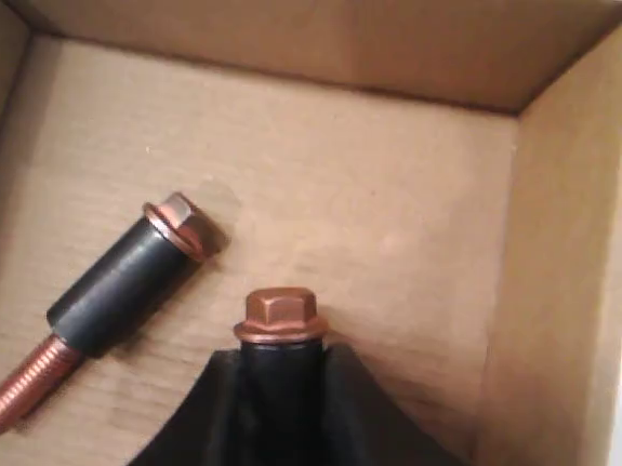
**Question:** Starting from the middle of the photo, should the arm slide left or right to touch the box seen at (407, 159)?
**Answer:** right

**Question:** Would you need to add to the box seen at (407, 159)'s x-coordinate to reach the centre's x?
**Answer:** no

